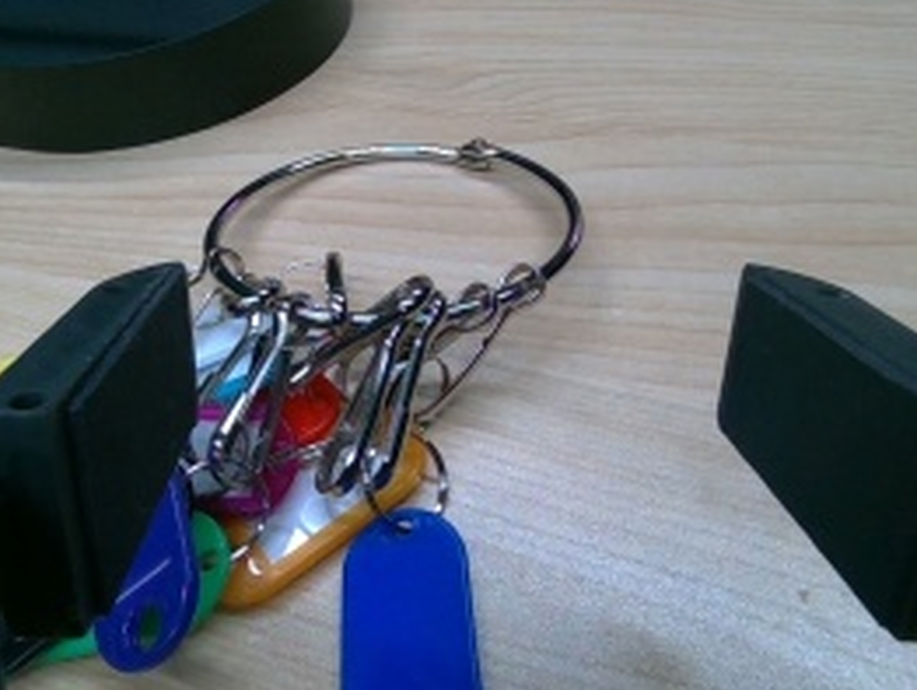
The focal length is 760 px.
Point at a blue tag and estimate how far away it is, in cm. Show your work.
Pixel: (411, 660)
Endpoints: (344, 605), (470, 605)
Span in the image = 470 - 344 = 126 px
Real span ≈ 2.0 cm
Depth = focal length * real span / span in the image = 760 * 2.0 / 126 = 12.1 cm
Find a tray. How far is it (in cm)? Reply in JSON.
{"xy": [68, 12], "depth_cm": 31.0}
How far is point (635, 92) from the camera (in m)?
0.227
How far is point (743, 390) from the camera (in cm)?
9.4
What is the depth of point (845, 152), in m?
0.197
